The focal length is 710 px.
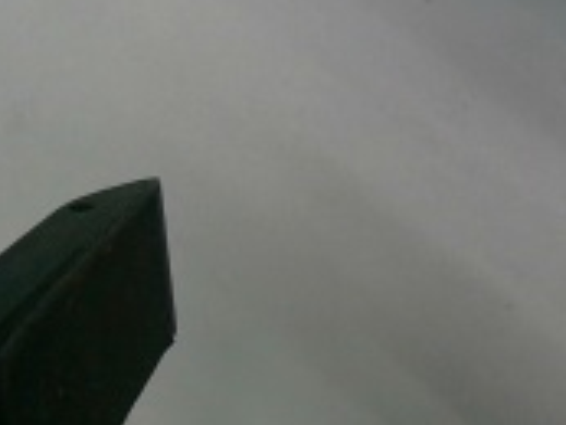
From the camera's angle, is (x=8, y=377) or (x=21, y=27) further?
(x=21, y=27)

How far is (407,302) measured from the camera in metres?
0.148

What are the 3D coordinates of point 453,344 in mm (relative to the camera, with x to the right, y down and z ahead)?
(35, 27, 144)

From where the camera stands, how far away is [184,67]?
16.7 cm

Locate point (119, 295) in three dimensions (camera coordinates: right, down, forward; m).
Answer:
(-0.018, 0.010, 0.088)

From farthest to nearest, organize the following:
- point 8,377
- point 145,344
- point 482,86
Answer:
point 482,86 → point 145,344 → point 8,377

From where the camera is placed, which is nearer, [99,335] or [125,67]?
[99,335]

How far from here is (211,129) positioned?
0.163 m

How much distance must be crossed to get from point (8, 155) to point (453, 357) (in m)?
0.111

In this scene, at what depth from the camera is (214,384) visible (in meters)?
0.156

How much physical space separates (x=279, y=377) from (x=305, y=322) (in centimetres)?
1.3

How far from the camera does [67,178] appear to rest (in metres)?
0.171

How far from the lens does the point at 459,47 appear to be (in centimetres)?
15.1

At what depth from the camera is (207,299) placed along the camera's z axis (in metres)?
0.159

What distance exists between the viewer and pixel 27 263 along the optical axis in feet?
0.263

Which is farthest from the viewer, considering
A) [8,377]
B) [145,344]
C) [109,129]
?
[109,129]

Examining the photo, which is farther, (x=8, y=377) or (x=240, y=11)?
(x=240, y=11)

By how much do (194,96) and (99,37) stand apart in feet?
0.092

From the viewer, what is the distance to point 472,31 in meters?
0.151

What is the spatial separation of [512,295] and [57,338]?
0.096m

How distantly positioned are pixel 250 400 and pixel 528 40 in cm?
9.7

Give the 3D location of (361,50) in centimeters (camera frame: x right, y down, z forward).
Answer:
(1.8, -3.6, 15.7)
